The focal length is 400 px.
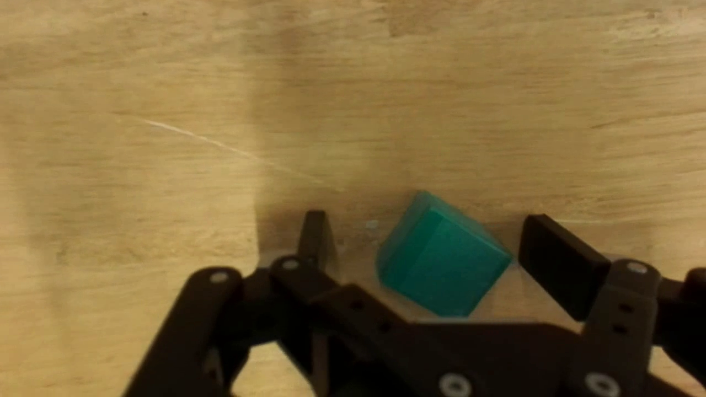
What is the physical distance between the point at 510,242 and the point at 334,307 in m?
0.10

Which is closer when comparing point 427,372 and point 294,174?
point 427,372

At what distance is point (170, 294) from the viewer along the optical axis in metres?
0.17

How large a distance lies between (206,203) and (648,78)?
0.561ft

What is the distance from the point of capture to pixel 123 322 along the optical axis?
17.4 cm

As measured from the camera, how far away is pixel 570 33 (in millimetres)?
143

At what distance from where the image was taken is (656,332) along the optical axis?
0.12m

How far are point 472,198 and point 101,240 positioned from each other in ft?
0.49

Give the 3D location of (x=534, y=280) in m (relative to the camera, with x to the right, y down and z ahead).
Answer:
(0.074, 0.034, 0.169)

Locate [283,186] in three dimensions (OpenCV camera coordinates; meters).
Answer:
(-0.028, -0.005, 0.157)

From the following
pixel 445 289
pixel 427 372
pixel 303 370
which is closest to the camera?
pixel 427 372

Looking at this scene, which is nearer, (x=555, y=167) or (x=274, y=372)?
(x=555, y=167)

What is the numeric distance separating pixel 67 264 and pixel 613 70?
0.23 metres

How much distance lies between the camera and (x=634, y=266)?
4.69 inches

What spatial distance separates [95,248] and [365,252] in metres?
0.11

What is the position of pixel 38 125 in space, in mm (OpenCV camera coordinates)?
(-118, -28, 151)

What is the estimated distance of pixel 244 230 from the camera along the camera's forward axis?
162mm

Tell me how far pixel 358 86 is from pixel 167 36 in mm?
69

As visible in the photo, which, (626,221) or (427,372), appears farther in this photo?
(626,221)

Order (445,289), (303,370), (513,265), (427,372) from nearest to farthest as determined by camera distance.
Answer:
(427,372) → (303,370) → (445,289) → (513,265)

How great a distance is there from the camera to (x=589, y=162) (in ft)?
0.51

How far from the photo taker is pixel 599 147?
0.503ft

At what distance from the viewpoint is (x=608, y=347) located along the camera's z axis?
80 millimetres
